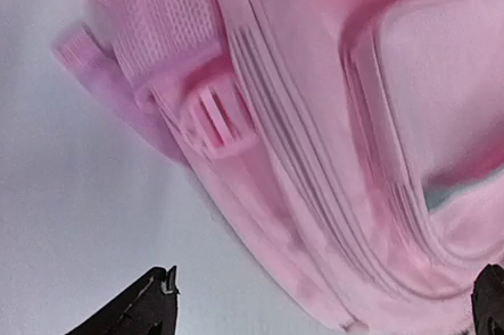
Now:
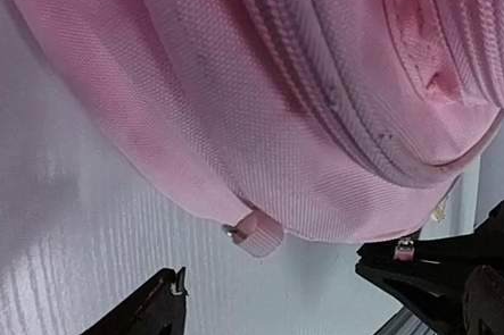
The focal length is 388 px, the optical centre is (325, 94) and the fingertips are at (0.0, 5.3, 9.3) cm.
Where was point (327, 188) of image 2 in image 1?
[390, 309]
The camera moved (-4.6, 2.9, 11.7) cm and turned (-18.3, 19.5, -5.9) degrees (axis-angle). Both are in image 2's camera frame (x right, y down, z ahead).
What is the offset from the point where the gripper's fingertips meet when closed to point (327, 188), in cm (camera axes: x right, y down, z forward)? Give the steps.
In image 1: (390, 309)
Lens distortion: too large to triangulate
Estimated depth ≈ 9.2 cm
Right of the camera = (x − centre x) × depth ÷ focal length = (327 − 325) × 9.2 ÷ 388 = 0.0 cm
Down from the camera = (y − centre y) × depth ÷ focal length = (188 − 94) × 9.2 ÷ 388 = 2.2 cm
Offset = (right, down, depth) − fingertips = (0.0, 2.2, 9.2) − (0.0, 5.3, 9.3) = (0.0, -3.1, -0.1) cm
Would closing now pinch that exact spot? no
